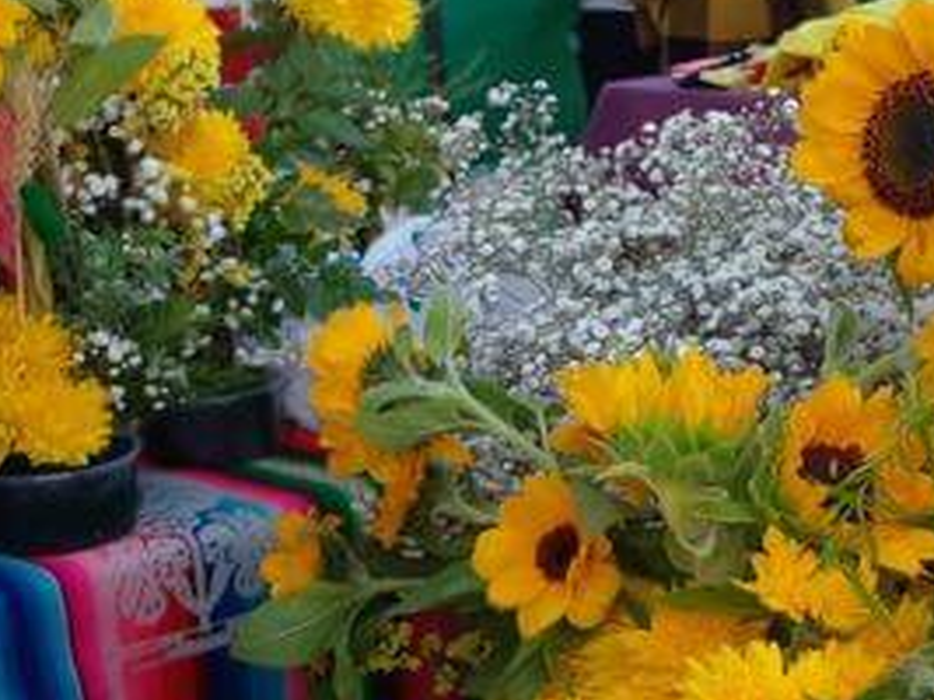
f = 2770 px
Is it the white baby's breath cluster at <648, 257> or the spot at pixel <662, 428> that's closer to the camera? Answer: The spot at pixel <662, 428>.
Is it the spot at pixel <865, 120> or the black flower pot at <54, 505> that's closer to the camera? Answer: The spot at pixel <865, 120>.
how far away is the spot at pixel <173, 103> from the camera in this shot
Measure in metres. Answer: Around 1.842 metres.
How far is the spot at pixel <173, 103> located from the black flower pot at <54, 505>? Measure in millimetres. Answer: Around 286 millimetres.
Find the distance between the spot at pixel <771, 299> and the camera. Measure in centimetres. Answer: Around 168.6 centimetres.
